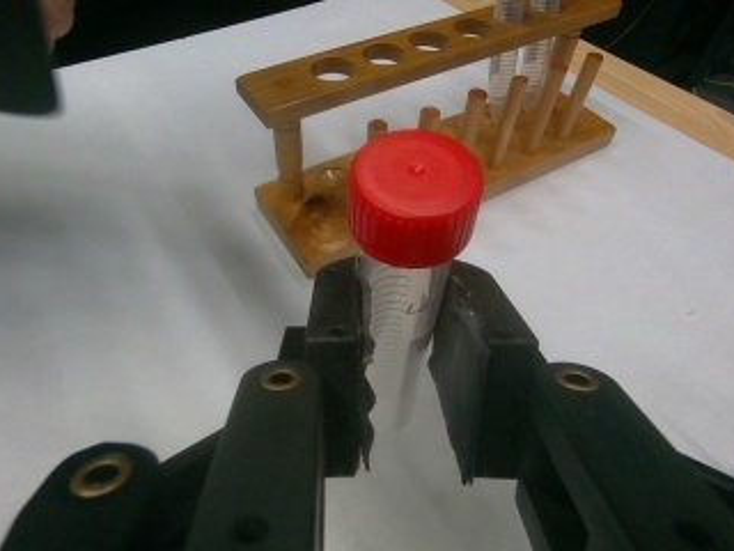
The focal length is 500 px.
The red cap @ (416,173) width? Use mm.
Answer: 16 mm
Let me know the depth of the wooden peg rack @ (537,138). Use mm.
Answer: 307 mm
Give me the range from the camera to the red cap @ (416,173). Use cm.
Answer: 6.2 cm
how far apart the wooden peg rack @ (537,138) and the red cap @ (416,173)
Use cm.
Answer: 27.7 cm
